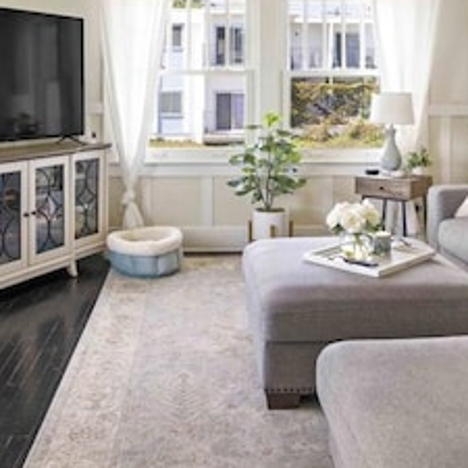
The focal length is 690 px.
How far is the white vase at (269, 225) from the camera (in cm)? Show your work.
Endpoints: (249, 225), (290, 225)
True span ~ 30.0 cm
Span in pixels = 290 - 249 = 41 px
Depth = focal length * true span / span in pixels = 690 * 30.0 / 41 = 504.9 cm
